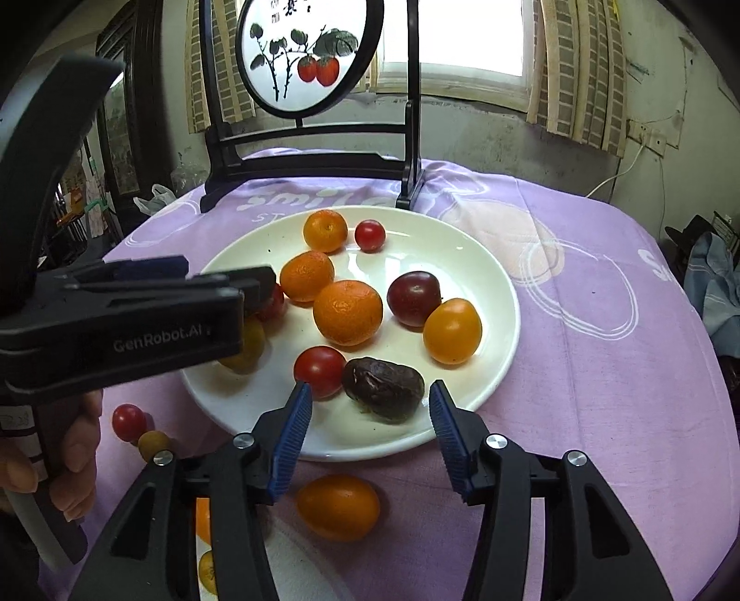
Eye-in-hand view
**Question:** Is the gap between the camera and the spot at pixel <157, 216> smaller than 30 in?
A. Yes B. No
**Answer:** A.

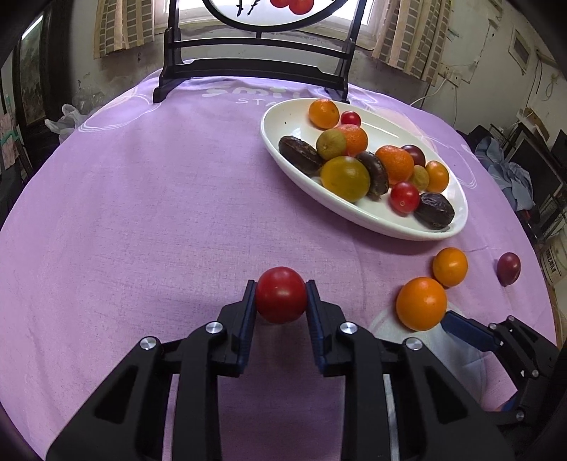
**Question:** Is the gap between the camera and the spot at pixel <320, 336> smaller than 2 in?
A. Yes B. No
**Answer:** B.

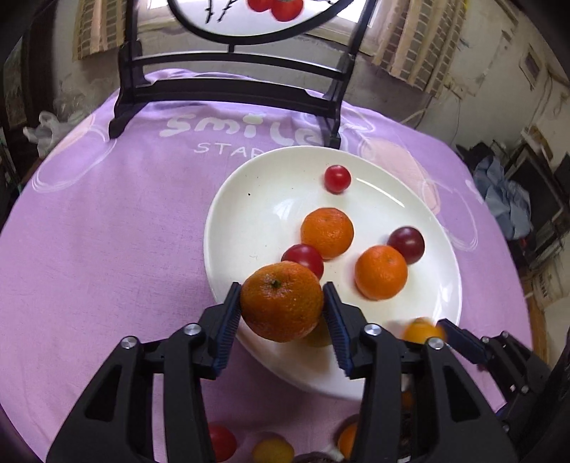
**Question:** Is the gap between the camera and the spot at pixel <236, 349> smaller than 3 in?
A. Yes B. No
**Answer:** B.

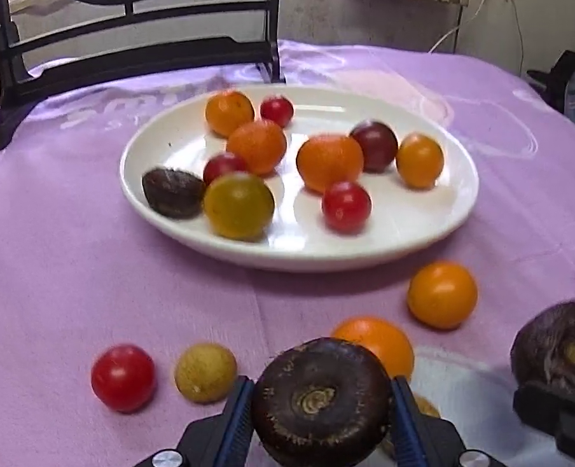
**Question:** Is the gap between the camera and the spot at pixel <336, 317> smaller than 10 in?
A. Yes B. No
**Answer:** A.

